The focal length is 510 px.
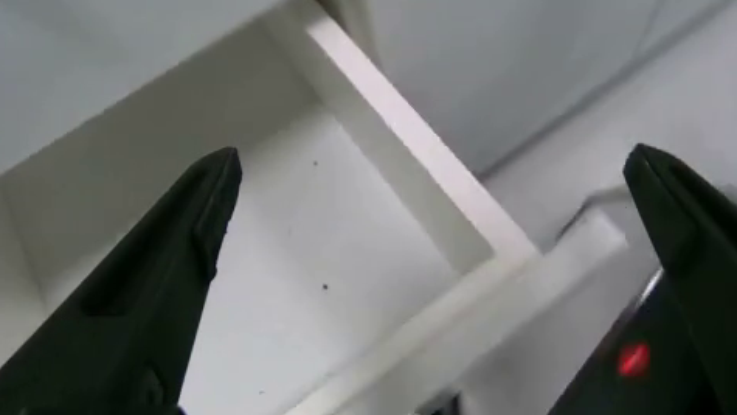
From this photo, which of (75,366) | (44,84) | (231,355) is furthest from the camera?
(231,355)

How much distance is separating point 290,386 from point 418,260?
0.137 meters

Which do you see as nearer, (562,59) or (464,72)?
(464,72)

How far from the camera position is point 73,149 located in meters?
0.479

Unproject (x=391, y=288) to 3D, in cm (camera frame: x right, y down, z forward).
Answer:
(1.9, 6.5, 40.4)

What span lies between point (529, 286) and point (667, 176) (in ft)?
0.497

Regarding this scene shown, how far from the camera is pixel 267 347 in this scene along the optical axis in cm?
40.0

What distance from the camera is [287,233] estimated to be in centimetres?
43.3

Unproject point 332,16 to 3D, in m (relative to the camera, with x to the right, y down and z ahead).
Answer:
(-0.024, -0.131, 0.344)

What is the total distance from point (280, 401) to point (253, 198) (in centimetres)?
17.1

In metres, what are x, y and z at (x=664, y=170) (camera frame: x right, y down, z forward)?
(0.069, -0.009, 0.112)

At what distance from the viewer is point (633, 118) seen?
827 millimetres

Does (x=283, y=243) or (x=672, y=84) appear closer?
(x=283, y=243)

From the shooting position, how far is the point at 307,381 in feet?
1.272

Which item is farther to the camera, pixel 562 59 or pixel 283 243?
pixel 562 59

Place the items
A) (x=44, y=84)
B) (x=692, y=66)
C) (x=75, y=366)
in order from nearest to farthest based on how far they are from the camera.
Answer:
(x=75, y=366) < (x=44, y=84) < (x=692, y=66)

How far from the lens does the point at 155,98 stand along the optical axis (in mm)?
493

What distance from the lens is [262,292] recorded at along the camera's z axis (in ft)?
1.369

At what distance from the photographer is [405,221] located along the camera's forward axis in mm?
418

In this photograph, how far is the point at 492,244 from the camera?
0.269 m

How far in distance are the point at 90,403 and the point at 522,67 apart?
1.601 ft

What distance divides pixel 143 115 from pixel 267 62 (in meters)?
0.127

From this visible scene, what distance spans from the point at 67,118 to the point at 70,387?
0.234m
